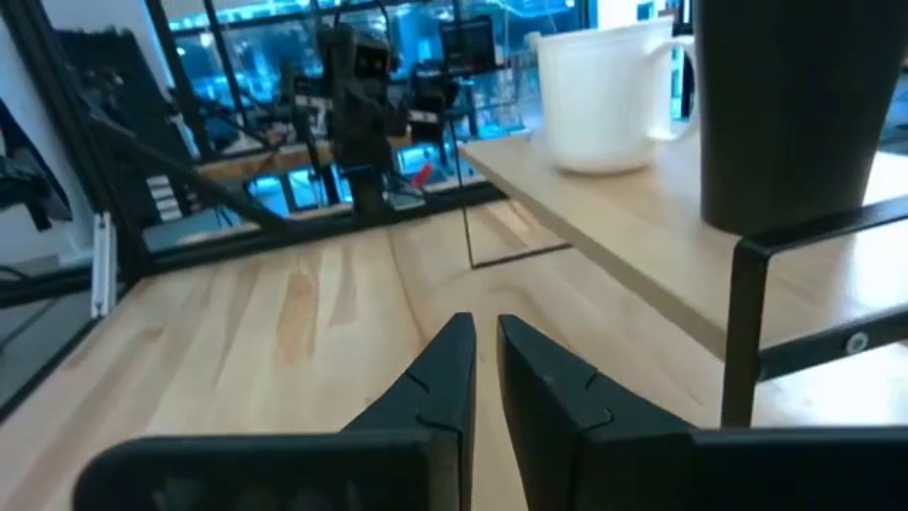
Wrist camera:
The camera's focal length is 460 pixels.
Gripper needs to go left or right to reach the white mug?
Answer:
right
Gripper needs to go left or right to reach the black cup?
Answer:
right
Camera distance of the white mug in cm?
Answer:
26.8cm
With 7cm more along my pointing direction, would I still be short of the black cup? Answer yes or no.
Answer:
yes
